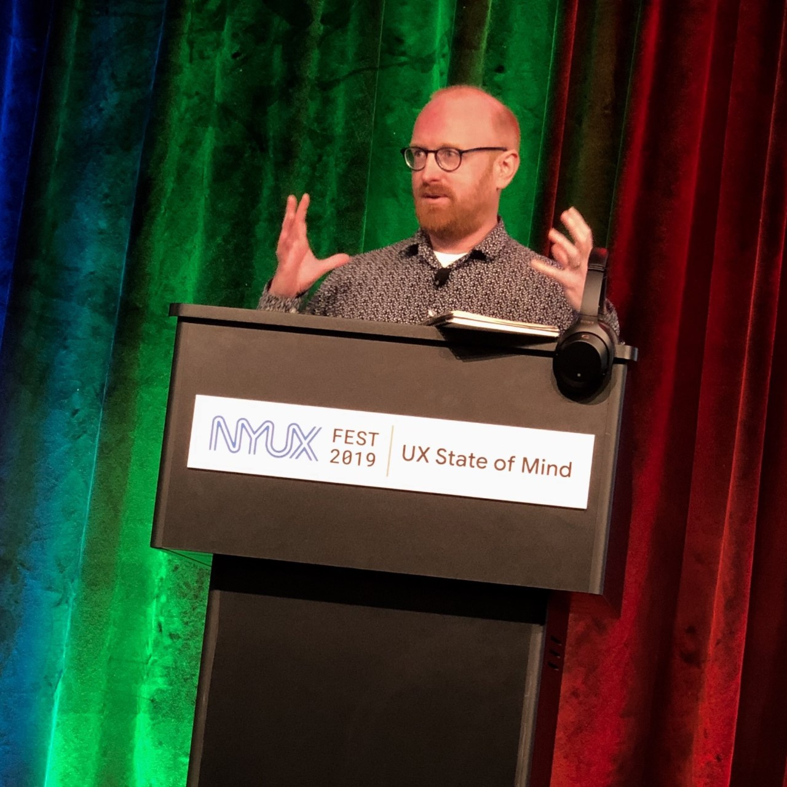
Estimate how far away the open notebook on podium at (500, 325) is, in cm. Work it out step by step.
Edge pixels: (424, 321), (559, 335)
Actual span ≈ 17.2 cm
Apparent span = √((559 - 424)² + (335 - 321)²) = 136 px
Focal length ≈ 5400 px
Distance from the camera = focal length × actual span / apparent span = 5400 × 17.2 / 136 = 682.9 cm
